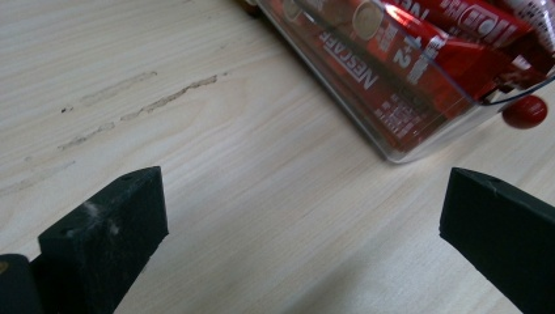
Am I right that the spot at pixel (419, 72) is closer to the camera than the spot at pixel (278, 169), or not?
yes
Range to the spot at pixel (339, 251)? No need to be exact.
131 mm
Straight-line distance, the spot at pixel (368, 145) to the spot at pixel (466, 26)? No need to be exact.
71 mm
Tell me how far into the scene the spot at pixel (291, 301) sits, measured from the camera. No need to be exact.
119 mm
